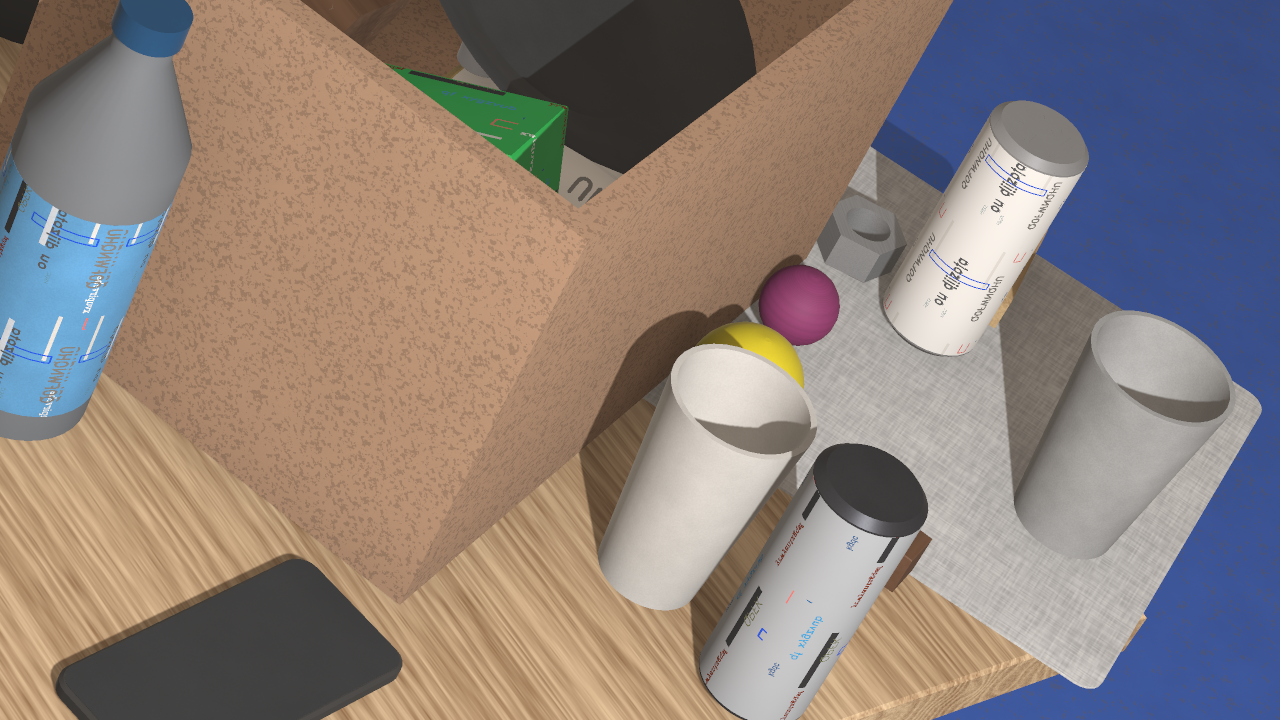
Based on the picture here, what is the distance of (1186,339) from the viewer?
1.802 m

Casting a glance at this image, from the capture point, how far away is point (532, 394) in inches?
62.04

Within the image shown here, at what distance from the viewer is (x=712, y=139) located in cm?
156.5

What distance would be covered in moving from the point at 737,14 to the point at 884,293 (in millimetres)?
192

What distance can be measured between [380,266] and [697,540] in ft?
0.669

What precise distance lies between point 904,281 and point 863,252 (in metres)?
0.033

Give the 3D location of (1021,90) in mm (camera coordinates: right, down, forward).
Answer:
(337, -238, 3329)

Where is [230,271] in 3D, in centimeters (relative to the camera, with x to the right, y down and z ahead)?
(-17.3, -3.7, 158.7)

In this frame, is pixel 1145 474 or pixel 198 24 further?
pixel 1145 474

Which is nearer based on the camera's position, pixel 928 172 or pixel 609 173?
pixel 609 173

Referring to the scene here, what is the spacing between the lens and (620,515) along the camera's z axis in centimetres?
166.7

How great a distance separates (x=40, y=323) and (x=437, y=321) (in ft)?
0.545

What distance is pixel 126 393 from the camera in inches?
64.93

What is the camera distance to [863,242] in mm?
1903

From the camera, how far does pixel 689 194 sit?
1.585m

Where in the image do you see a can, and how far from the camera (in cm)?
(813, 582), 159.3 cm

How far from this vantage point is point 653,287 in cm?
164.3

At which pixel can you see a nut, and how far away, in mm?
(861, 239), 1904 mm

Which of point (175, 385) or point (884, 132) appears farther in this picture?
point (884, 132)
